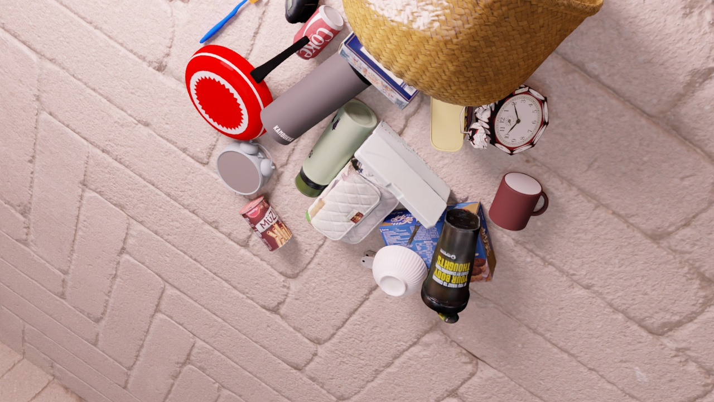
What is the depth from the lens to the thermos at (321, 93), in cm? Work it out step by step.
Opposite edges: (267, 133), (353, 68)
Actual span parallel to the image plane ≈ 19.6 cm
Apparent span = √((353 − 267)² + (133 − 68)²) = 108 px
Focal length ≈ 510 px
Depth = focal length × actual span / apparent span = 510 × 19.6 / 108 = 92.6 cm
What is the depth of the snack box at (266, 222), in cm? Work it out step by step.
Opposite edges: (249, 201), (283, 245)
Actual span parallel to the image plane ≈ 13.2 cm
Apparent span = √((283 − 249)² + (245 − 201)²) = 56 px
Depth = focal length × actual span / apparent span = 510 × 13.2 / 56 = 120.2 cm
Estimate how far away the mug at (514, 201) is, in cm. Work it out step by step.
Opposite edges: (531, 176), (508, 230)
Actual span parallel to the image plane ≈ 10.8 cm
Apparent span = √((531 − 508)² + (230 − 176)²) = 59 px
Depth = focal length × actual span / apparent span = 510 × 10.8 / 59 = 93.4 cm
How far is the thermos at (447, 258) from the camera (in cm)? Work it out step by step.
Opposite edges: (474, 213), (440, 316)
Actual span parallel to the image plane ≈ 20.8 cm
Apparent span = √((474 − 440)² + (316 − 213)²) = 108 px
Depth = focal length × actual span / apparent span = 510 × 20.8 / 108 = 98.2 cm
